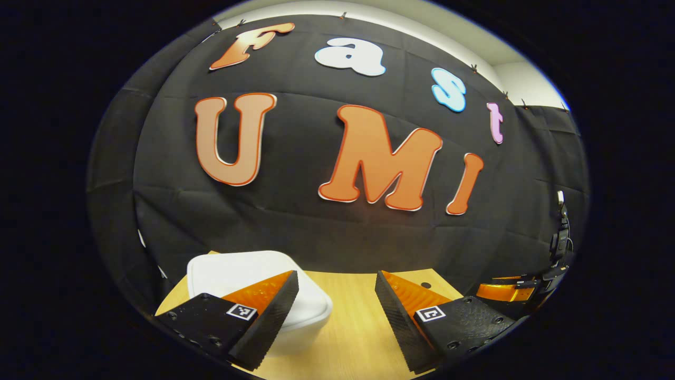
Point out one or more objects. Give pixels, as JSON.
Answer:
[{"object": "white garbage bin", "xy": [248, 274]}]

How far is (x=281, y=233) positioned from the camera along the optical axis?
561 mm

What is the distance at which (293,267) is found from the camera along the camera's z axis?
0.340 metres

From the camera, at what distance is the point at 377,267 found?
0.692 metres

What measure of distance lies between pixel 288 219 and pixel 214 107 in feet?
1.662

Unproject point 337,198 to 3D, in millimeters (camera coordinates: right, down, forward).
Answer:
(-4, 13, 524)

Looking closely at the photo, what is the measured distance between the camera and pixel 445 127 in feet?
1.605

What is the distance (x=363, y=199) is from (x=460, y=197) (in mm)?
452

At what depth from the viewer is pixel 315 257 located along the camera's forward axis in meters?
0.629

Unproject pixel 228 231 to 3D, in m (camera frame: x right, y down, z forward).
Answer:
(-0.429, 0.164, 0.543)

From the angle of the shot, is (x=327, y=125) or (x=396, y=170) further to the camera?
(x=396, y=170)

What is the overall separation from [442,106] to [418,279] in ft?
2.925

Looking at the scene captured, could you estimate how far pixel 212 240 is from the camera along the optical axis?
1.811ft

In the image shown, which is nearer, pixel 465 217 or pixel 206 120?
pixel 206 120

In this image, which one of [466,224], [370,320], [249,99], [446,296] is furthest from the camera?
[466,224]

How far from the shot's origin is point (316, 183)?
501 millimetres

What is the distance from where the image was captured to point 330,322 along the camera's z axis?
1.354ft

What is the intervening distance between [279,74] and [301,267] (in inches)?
32.37
